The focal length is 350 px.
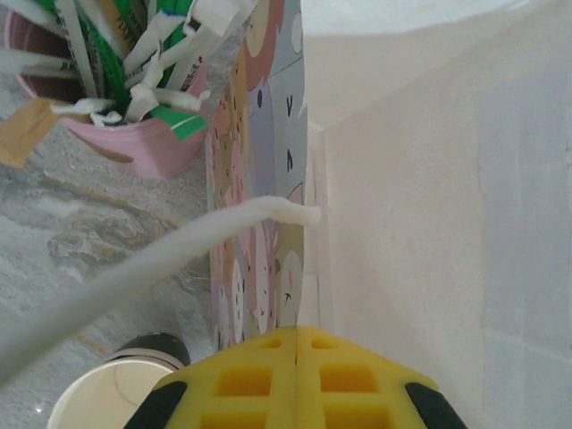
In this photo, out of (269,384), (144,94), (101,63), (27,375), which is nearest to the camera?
(269,384)

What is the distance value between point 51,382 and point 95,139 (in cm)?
23.6

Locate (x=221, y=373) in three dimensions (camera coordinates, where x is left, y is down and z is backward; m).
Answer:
(0.013, 0.031, -0.068)

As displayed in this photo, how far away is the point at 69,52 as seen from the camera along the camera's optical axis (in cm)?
23.1

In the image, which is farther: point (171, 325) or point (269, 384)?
point (171, 325)

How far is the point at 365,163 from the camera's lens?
11.95 inches

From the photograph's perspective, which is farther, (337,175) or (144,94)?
(337,175)

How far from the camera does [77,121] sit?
0.625 ft

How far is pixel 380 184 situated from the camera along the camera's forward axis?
0.290 meters

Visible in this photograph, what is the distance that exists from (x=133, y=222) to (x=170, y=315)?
97 millimetres

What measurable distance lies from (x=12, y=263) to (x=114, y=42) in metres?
0.233

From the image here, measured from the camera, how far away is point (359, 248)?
311 mm

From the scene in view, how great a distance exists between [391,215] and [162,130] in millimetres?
180

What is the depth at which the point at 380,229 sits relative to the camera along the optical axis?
0.289 meters

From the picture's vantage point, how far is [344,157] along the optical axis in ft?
1.079

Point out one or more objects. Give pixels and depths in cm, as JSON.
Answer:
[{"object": "pink cup", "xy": [152, 147], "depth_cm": 24.2}]

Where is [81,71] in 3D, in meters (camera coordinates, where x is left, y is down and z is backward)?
(0.135, -0.093, -0.224)

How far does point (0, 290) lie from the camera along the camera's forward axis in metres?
0.307
